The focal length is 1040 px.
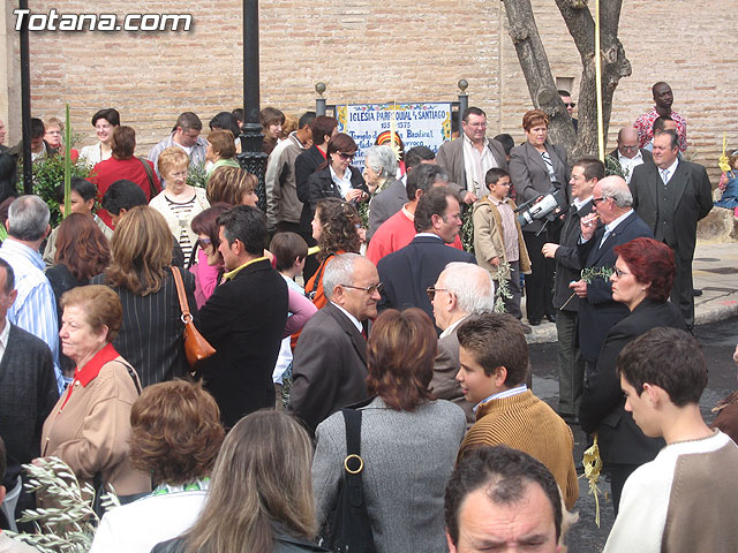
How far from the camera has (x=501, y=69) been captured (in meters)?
18.6

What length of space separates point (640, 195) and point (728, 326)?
239 centimetres

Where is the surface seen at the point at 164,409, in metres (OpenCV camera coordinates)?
(-0.67, 0.44, 3.44)

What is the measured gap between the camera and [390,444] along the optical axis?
387 centimetres

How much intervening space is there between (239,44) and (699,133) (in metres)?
9.04

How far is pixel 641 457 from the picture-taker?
5254mm

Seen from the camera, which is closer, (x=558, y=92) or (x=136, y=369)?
(x=136, y=369)

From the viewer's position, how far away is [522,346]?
4242 millimetres

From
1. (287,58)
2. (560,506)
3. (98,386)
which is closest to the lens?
(560,506)

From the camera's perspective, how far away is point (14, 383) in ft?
15.3

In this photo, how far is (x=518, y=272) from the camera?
1067 centimetres

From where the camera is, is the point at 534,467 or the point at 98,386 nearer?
the point at 534,467

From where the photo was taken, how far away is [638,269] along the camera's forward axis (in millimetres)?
5625

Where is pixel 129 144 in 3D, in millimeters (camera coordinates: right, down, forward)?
(-2129, -1175, 9273)

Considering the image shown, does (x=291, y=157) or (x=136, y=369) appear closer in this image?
(x=136, y=369)

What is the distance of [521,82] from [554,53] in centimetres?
80

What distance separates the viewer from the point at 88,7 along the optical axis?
53.7 feet

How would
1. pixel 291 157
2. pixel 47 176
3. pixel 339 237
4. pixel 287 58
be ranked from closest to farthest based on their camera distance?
pixel 339 237
pixel 47 176
pixel 291 157
pixel 287 58

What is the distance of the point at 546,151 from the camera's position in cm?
1176

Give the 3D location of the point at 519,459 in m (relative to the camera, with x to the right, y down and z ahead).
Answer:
(0.40, 0.49, 2.80)

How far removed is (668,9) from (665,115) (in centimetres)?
574

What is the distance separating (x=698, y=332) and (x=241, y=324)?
752cm

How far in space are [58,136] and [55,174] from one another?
10.3 ft
